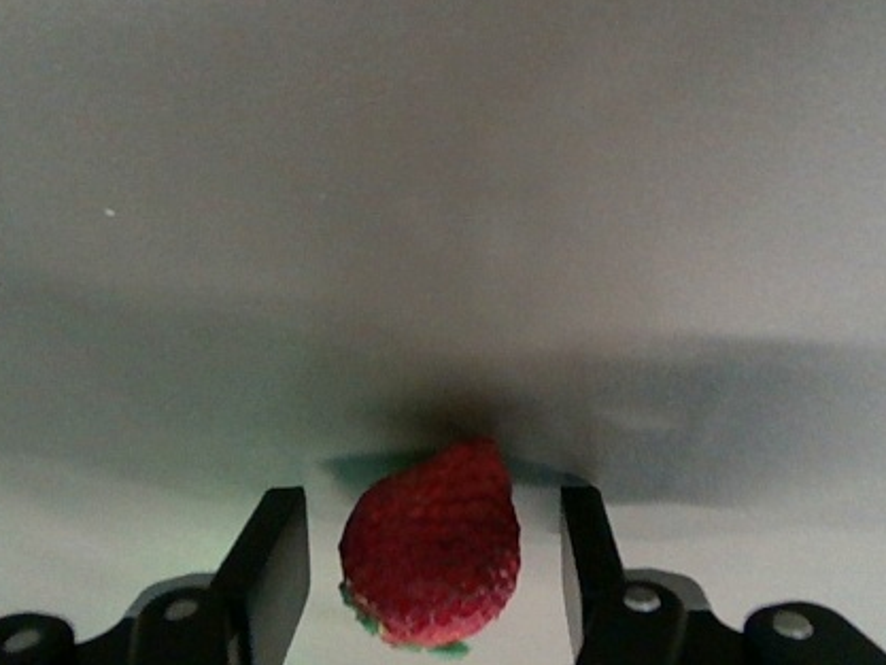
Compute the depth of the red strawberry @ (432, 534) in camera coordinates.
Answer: 5.5 inches
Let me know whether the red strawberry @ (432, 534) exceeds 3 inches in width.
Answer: No
